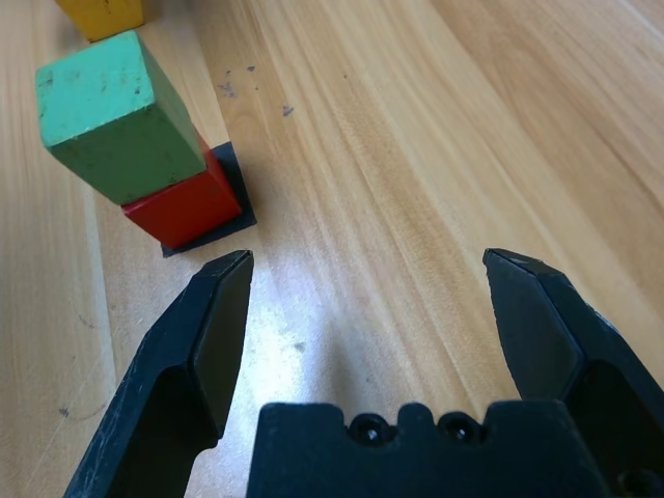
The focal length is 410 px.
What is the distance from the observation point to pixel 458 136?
0.203m

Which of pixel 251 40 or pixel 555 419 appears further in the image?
pixel 251 40

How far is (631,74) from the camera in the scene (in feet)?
0.661

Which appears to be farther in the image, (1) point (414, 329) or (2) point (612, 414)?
(1) point (414, 329)

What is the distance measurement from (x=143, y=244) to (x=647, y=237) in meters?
0.229

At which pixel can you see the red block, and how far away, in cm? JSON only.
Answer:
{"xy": [192, 202], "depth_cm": 17.8}

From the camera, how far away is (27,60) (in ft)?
0.905

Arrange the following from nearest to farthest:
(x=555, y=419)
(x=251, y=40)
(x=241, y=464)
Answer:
(x=555, y=419), (x=241, y=464), (x=251, y=40)

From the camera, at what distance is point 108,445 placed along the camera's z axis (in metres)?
0.066

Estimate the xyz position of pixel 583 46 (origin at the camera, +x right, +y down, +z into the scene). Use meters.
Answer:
(0.136, -0.107, 0.213)

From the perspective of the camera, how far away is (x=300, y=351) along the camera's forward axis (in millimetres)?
172

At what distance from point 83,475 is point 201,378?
0.084ft

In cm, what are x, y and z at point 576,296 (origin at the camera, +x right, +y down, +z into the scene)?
(5.6, 1.1, 9.1)

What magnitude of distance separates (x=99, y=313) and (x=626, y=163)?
0.833ft

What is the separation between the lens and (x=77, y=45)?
0.275m

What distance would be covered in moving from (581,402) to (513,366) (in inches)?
0.93

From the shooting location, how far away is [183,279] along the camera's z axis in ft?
0.636

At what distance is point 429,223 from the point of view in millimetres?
186
